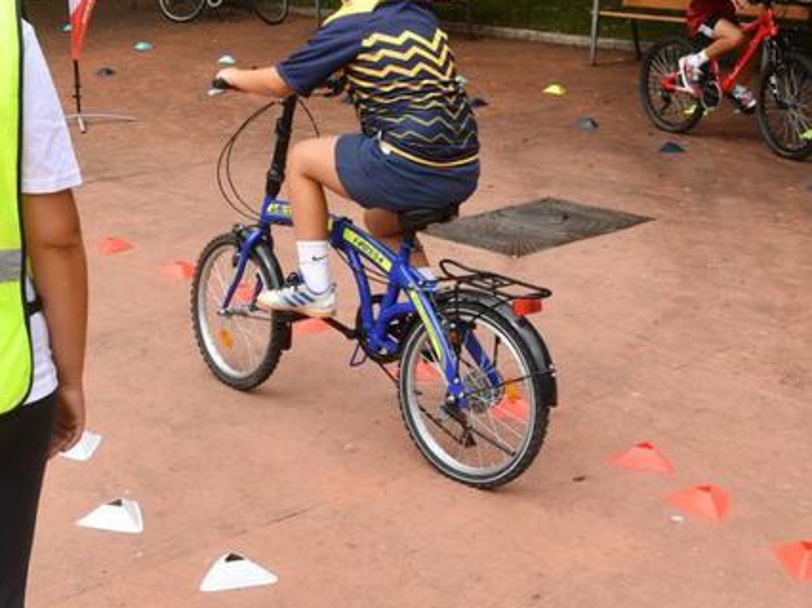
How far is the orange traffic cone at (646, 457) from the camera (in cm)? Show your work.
Edges: (613, 460), (672, 467)
True size ≈ 19.7 cm
Size in the image = √((672 − 613)² + (467 − 460)²) = 59 px
Focal length ≈ 1310 px
Distance = focal length × true size / size in the image = 1310 × 19.7 / 59 = 437.4 cm
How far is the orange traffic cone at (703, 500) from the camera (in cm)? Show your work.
Edges: (670, 502), (730, 502)
True size ≈ 18.5 cm
Size in the image = 730 − 670 = 60 px
Distance = focal length × true size / size in the image = 1310 × 18.5 / 60 = 403.9 cm
